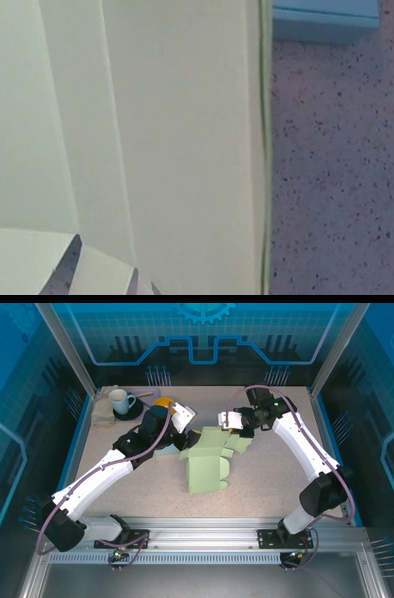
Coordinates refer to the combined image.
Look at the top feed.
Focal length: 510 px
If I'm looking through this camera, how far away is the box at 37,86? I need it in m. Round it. 0.20
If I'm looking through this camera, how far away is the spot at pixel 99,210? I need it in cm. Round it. 20
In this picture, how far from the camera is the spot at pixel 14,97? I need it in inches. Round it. 8
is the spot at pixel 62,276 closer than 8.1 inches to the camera no
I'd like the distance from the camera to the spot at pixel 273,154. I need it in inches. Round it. 14
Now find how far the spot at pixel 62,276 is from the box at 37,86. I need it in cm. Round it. 14
